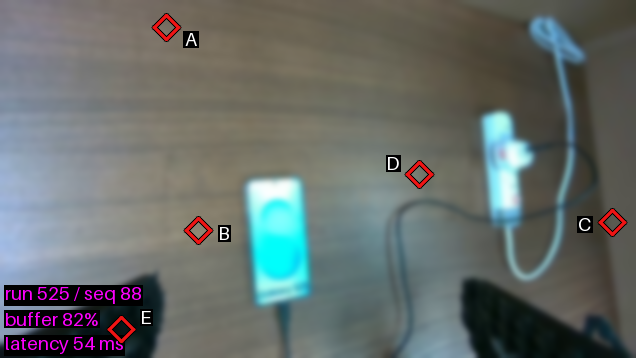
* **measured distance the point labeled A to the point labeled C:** 1.002 m.
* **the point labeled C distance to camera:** 0.764 m.
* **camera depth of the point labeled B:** 0.351 m.
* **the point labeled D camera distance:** 0.509 m.
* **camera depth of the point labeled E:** 0.076 m.
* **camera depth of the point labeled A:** 0.358 m.
